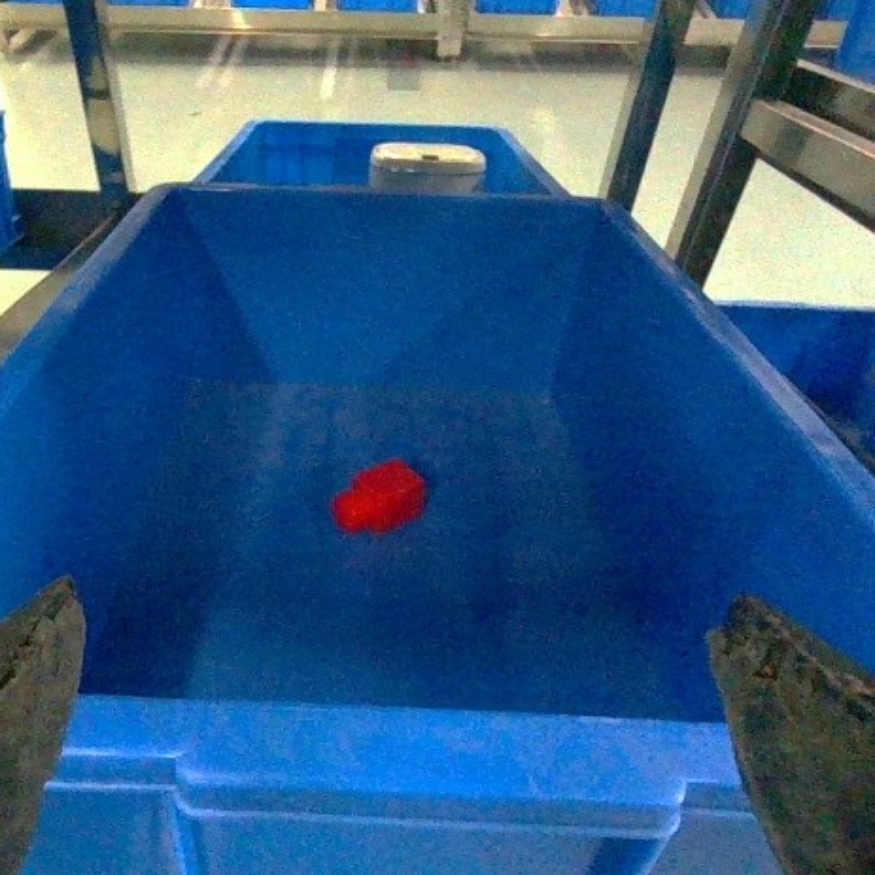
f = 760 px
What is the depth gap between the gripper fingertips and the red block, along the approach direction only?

33.1 cm

